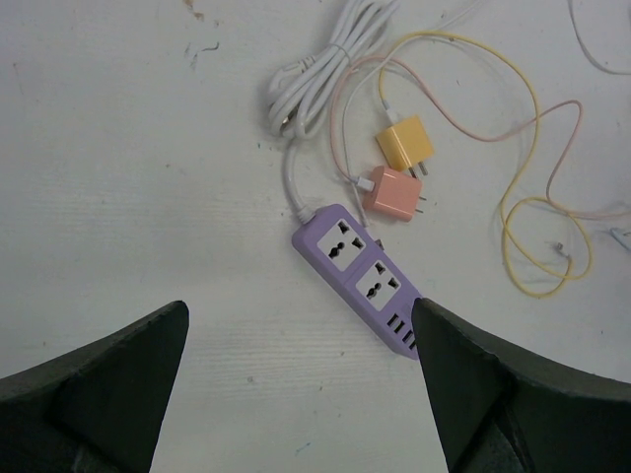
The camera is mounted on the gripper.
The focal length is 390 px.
Tearing strips off a print of this image starting at its top, which of the yellow plug or the purple power strip is torn away first? the yellow plug
In image coordinates where y increases downward, which object has the bigger y value: the purple power strip or the yellow plug? the purple power strip
